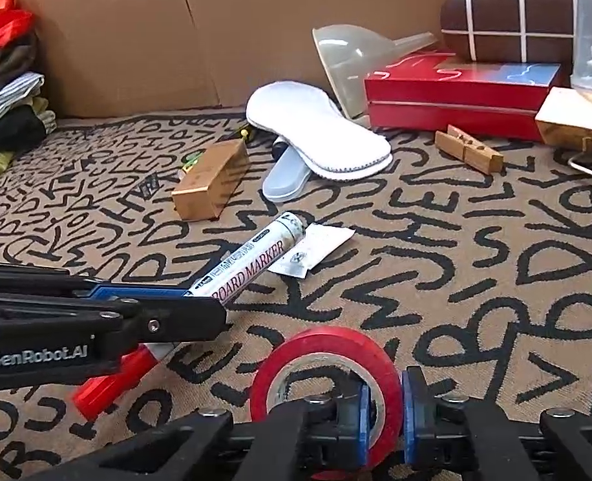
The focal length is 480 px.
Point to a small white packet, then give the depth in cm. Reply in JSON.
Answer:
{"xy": [313, 246], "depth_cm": 27.5}

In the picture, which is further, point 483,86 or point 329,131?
point 329,131

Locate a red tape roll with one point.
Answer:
(326, 361)

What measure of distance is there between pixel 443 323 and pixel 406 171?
0.148 meters

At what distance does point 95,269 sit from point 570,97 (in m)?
0.348

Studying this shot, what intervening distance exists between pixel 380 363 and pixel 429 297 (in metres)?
0.101

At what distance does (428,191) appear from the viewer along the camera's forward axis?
291mm

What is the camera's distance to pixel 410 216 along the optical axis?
271 millimetres

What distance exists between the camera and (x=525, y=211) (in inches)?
9.77

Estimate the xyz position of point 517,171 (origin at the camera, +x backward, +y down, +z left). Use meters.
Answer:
(-0.284, -0.046, -0.140)

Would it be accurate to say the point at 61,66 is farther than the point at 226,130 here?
Yes

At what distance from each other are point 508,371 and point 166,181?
34.7 cm

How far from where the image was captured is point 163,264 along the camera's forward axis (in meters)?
0.315

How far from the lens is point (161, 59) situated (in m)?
0.589

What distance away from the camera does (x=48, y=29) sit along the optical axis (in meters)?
0.686

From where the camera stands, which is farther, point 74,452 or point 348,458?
point 74,452

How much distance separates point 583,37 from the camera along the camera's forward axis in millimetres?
254

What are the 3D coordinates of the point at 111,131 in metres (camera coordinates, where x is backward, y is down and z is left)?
(-0.641, -0.153, 0.267)

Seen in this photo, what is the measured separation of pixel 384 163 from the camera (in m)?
0.333
